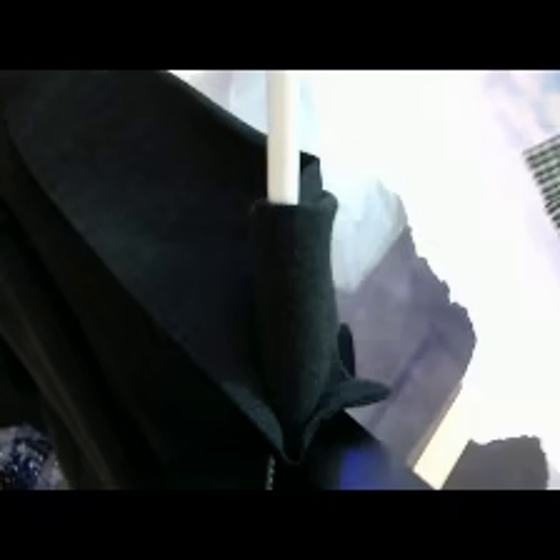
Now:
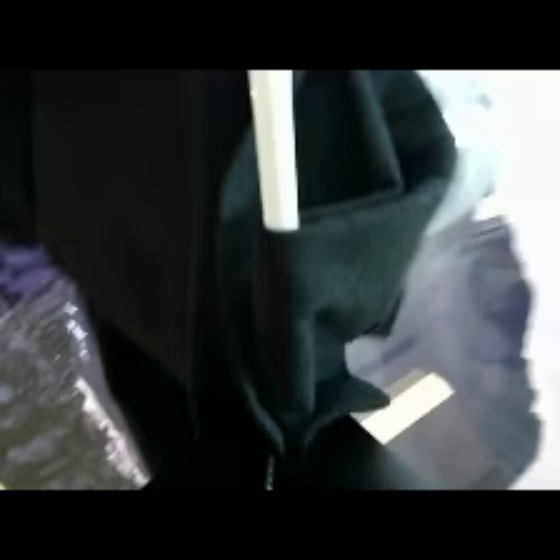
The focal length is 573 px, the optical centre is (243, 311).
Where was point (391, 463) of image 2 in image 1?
on the gripper
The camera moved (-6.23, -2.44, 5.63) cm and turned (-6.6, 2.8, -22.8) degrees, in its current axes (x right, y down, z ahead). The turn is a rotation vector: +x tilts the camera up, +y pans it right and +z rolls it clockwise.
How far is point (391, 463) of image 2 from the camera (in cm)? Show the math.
In image 1: it moves with the camera, so can't triangulate
Estimated depth ≈ 11.2 cm
